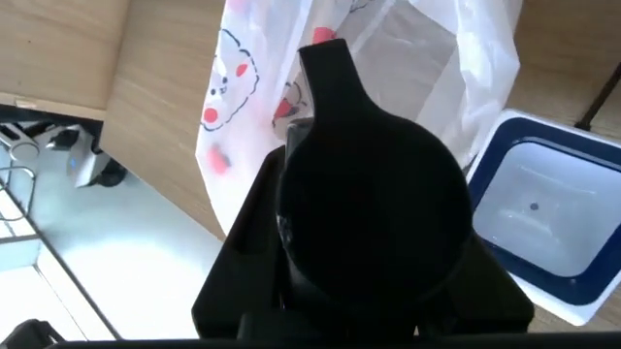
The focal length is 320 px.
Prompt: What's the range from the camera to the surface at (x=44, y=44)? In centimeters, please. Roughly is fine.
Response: 46

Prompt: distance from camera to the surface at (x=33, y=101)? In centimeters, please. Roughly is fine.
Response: 49

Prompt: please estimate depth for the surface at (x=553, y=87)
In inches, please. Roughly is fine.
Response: 9

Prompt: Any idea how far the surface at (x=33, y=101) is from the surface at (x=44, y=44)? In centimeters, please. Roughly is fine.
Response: 9

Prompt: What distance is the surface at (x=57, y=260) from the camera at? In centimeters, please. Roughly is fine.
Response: 209

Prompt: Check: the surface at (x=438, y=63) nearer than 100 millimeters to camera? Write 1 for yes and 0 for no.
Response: 0

